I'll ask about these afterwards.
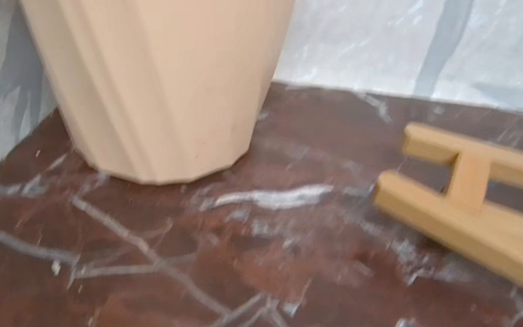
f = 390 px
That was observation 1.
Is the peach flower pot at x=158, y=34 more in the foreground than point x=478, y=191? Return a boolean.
True

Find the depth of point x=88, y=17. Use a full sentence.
From the lens, point x=88, y=17 is about 20.3 cm away.

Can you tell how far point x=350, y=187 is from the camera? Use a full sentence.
Point x=350, y=187 has a depth from the camera of 30.9 cm.

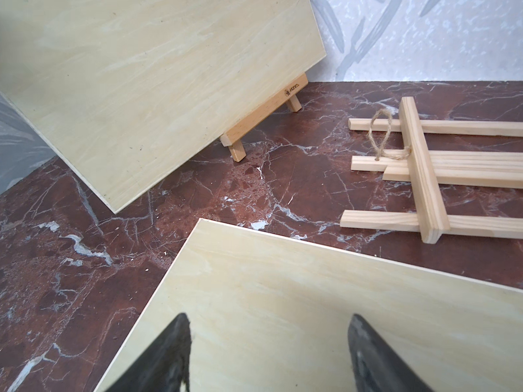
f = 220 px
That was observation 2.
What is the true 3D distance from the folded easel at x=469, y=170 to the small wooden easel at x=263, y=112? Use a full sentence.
The straight-line distance between the folded easel at x=469, y=170 and the small wooden easel at x=263, y=112 is 27.1 cm.

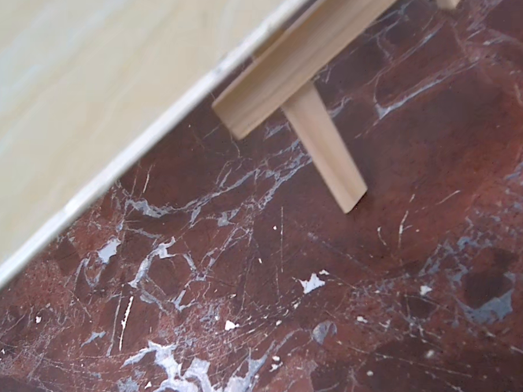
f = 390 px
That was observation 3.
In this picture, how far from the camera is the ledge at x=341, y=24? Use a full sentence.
The z-distance from the camera to the ledge at x=341, y=24 is 12.8 cm.

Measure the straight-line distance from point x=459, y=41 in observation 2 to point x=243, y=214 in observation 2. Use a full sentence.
Taking depth into account, point x=459, y=41 in observation 2 and point x=243, y=214 in observation 2 are 46.8 cm apart.

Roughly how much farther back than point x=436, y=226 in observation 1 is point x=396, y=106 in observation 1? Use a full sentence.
How much farther point x=396, y=106 in observation 1 is than point x=436, y=226 in observation 1 from the camera: 18.0 cm.

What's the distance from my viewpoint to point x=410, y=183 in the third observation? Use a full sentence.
From the lens, point x=410, y=183 in the third observation is about 18.8 cm away.

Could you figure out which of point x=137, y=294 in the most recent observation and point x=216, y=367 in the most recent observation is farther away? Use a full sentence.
Between point x=137, y=294 in the most recent observation and point x=216, y=367 in the most recent observation, the object deeper in the scene is point x=137, y=294 in the most recent observation.

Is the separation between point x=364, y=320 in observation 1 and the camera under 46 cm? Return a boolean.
True

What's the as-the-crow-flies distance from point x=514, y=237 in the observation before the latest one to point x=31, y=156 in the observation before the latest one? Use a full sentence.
Going straight from point x=514, y=237 in the observation before the latest one to point x=31, y=156 in the observation before the latest one covers 85.1 cm.

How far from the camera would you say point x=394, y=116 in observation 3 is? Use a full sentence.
Point x=394, y=116 in observation 3 is at a depth of 20.7 cm.

